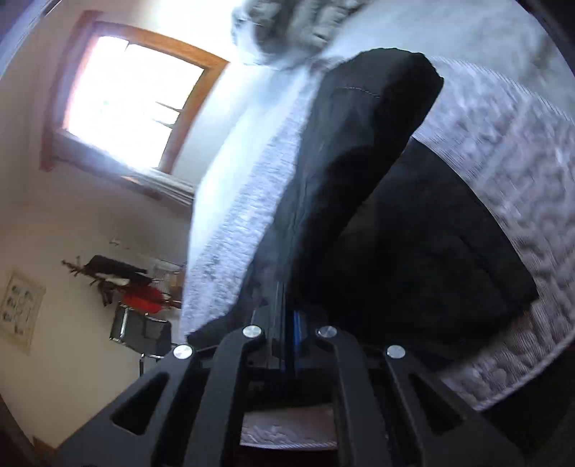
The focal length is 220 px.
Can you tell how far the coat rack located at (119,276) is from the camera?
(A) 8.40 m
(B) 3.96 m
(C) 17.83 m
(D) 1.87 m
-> (D)
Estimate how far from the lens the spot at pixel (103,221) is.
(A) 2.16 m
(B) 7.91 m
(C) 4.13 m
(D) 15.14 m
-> (A)
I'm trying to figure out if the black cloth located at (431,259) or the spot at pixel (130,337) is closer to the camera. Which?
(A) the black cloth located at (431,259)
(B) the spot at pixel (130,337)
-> (A)
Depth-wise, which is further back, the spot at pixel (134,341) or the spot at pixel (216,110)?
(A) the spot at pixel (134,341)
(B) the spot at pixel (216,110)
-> (B)
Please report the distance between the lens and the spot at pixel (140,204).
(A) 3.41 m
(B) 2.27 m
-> (B)
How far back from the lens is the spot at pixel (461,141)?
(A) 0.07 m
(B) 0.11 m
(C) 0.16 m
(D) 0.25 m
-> (C)
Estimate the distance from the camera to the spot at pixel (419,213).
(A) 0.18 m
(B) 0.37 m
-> (A)
